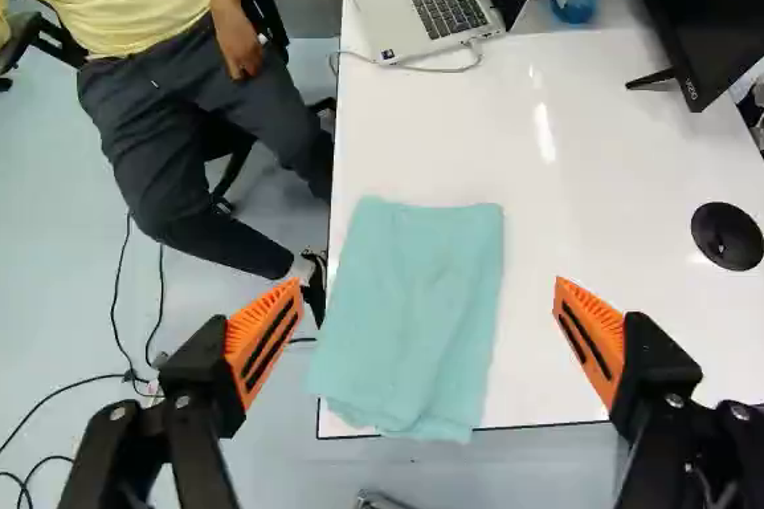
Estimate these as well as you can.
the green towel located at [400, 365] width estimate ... 18.7 cm
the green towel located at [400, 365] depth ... 32.3 cm
